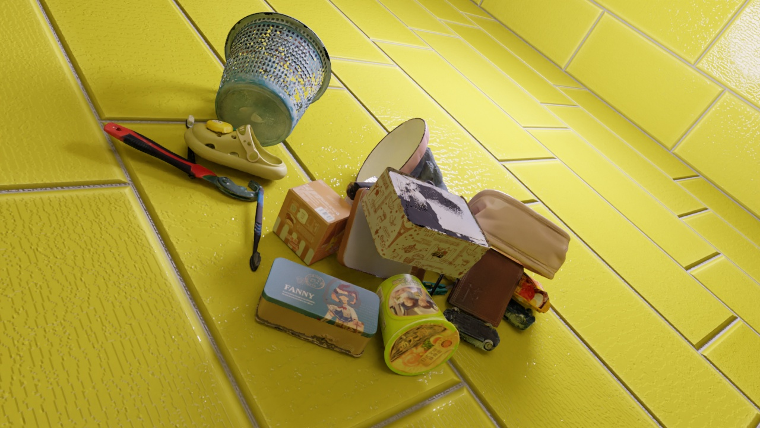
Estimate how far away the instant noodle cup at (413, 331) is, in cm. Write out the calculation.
Edges: (410, 274), (410, 376)
Actual size across the line of sight ~ 15.2 cm
Size in the image = 376 - 274 = 102 px
Focal length ~ 540 px
Depth = focal length * actual size / size in the image = 540 * 15.2 / 102 = 80.5 cm
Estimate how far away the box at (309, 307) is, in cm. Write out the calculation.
Edges: (263, 286), (377, 329)
Actual size across the line of sight ~ 17.4 cm
Size in the image = sqrt((377 - 263)**2 + (329 - 286)**2) = 122 px
Depth = focal length * actual size / size in the image = 540 * 17.4 / 122 = 77.0 cm
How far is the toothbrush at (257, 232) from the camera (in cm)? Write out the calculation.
Edges: (256, 182), (256, 270)
Actual size across the line of sight ~ 14.3 cm
Size in the image = 270 - 182 = 88 px
Depth = focal length * actual size / size in the image = 540 * 14.3 / 88 = 87.8 cm
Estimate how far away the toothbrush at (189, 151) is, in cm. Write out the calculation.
Edges: (189, 115), (191, 178)
Actual size across the line of sight ~ 11.3 cm
Size in the image = sqrt((191 - 189)**2 + (178 - 115)**2) = 63 px
Depth = focal length * actual size / size in the image = 540 * 11.3 / 63 = 96.9 cm
